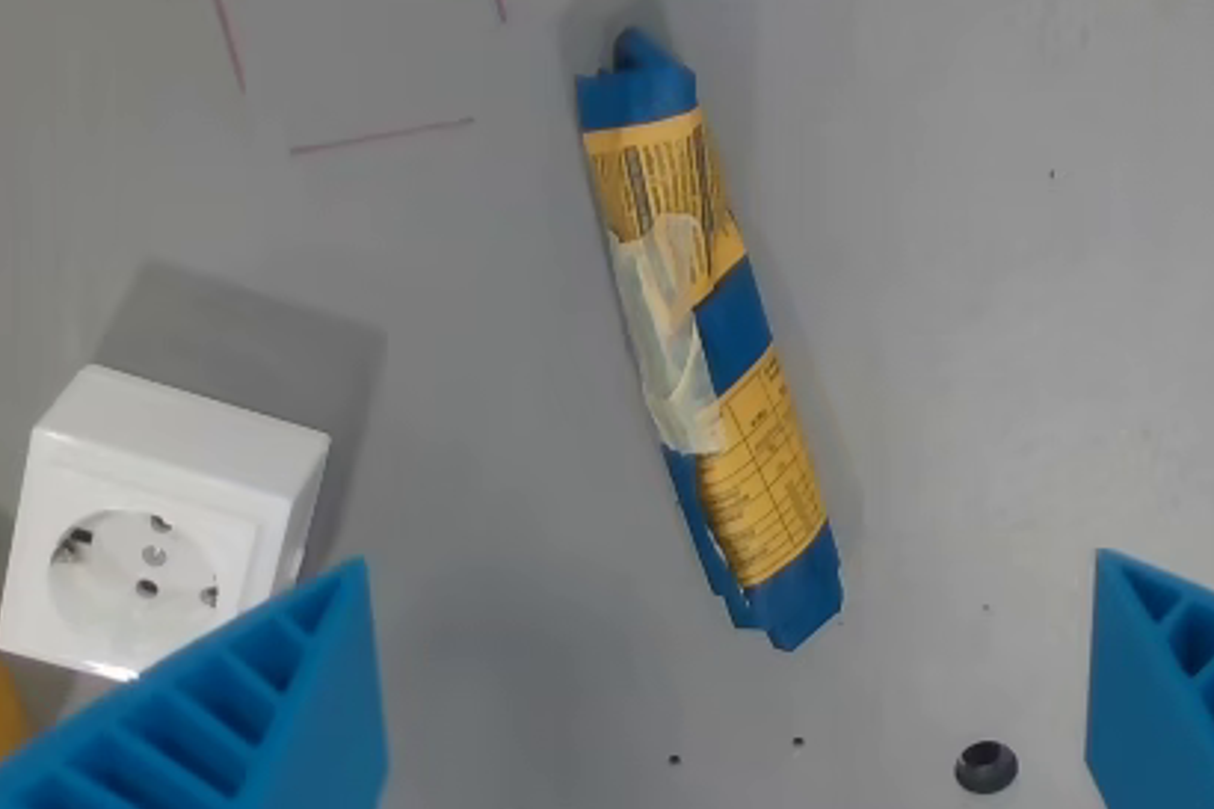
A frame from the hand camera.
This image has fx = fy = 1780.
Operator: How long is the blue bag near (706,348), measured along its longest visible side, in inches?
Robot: 6.1 in
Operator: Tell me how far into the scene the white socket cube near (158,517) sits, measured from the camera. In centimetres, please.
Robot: 45.2 cm
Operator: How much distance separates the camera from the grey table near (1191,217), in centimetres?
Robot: 44.8 cm
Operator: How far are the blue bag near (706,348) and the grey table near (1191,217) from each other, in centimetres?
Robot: 12.7 cm
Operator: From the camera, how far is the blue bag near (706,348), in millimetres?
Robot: 429 mm
